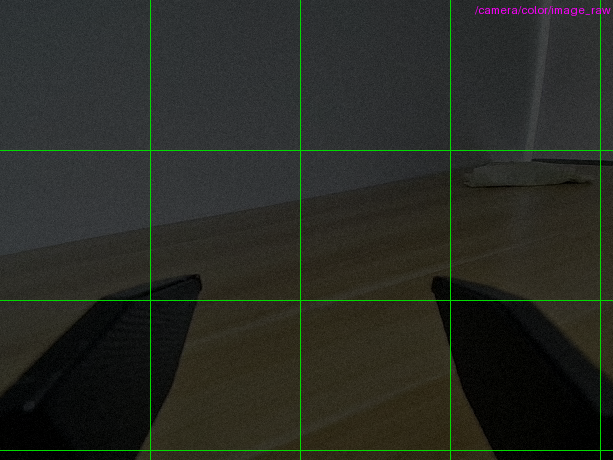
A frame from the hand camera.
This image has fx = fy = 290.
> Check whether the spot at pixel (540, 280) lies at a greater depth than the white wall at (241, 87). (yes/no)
no
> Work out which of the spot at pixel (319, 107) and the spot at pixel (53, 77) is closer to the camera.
spot at pixel (53, 77)
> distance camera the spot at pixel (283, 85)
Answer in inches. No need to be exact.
22
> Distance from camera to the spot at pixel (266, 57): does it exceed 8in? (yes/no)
yes
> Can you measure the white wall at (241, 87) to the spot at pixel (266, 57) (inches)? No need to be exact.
3
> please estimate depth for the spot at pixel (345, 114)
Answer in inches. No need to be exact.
25
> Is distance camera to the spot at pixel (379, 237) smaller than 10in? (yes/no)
no
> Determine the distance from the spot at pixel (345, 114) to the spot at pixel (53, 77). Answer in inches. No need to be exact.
20
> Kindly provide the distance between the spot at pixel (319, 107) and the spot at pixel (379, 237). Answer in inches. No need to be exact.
13
